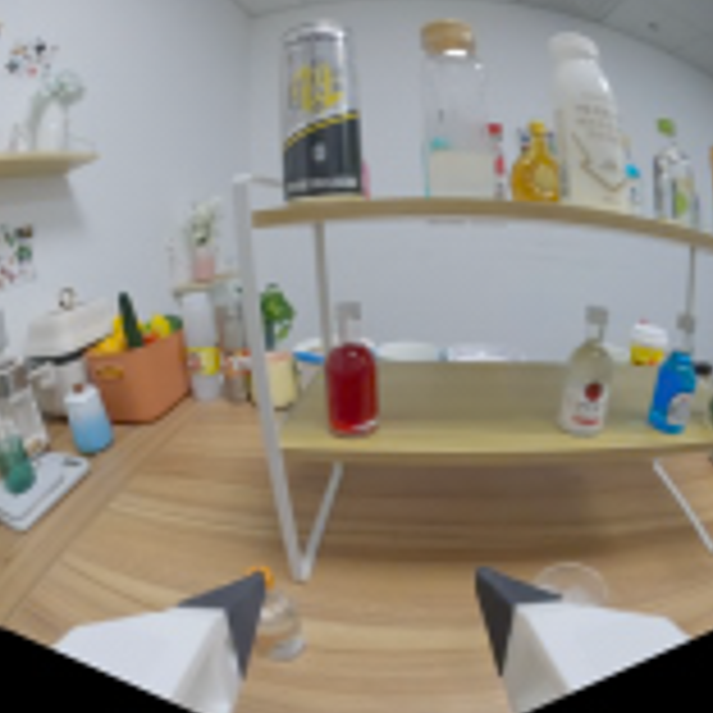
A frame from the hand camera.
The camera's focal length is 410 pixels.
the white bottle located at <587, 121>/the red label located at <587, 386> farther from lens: The red label
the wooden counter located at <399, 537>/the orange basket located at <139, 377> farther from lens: The orange basket
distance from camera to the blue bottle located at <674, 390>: 24.7 cm
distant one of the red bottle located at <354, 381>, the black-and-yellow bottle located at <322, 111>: The red bottle
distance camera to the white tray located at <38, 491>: 42.0 cm
